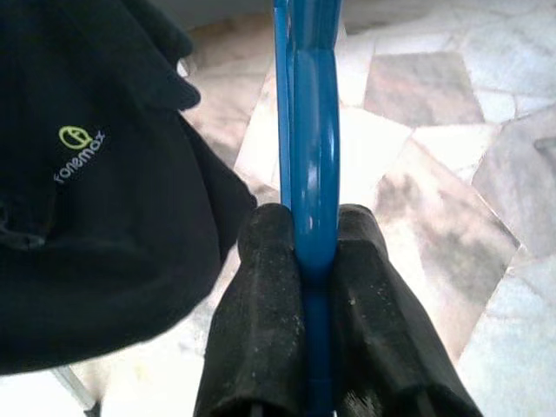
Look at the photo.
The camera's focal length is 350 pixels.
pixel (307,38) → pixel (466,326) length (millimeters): 705
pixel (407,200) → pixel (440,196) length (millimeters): 69
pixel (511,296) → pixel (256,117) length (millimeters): 733
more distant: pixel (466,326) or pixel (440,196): pixel (440,196)
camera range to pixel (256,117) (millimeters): 981
